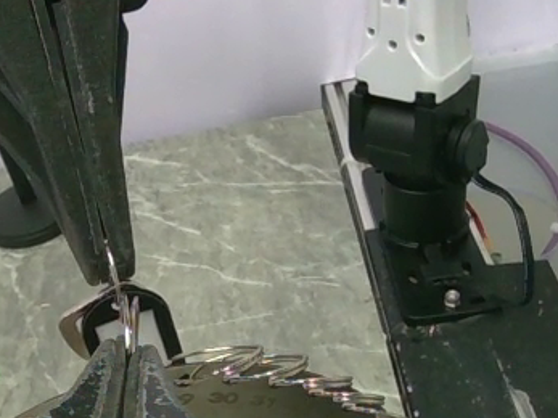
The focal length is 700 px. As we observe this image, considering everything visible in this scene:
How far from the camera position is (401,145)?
0.501 m

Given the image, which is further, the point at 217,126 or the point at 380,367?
the point at 217,126

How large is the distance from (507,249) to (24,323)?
404mm

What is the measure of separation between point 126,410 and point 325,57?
0.752 meters

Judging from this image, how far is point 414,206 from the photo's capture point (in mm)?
551

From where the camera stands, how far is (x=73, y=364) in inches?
21.04

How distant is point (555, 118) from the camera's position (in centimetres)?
71.9

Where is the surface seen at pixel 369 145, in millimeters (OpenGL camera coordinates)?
(61, 44, -517)

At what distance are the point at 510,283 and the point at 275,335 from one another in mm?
176

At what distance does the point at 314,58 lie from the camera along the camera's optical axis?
0.817m

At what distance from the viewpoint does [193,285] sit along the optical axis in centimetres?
59.4

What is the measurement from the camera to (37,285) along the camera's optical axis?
0.619m

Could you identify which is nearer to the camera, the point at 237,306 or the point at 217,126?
the point at 237,306

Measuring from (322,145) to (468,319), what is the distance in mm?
279

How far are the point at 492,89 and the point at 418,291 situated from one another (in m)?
0.322

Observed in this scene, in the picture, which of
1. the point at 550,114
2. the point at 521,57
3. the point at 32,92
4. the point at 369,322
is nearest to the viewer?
the point at 32,92

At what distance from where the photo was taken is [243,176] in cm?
71.8

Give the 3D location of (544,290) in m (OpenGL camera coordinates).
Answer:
(0.189, -0.061, -0.538)

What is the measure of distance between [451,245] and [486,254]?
2.9 centimetres

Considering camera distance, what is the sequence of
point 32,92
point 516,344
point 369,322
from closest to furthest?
point 32,92 → point 516,344 → point 369,322

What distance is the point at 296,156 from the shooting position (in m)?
0.734

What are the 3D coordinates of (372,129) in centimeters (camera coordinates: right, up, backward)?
(6.2, 5.4, -51.0)
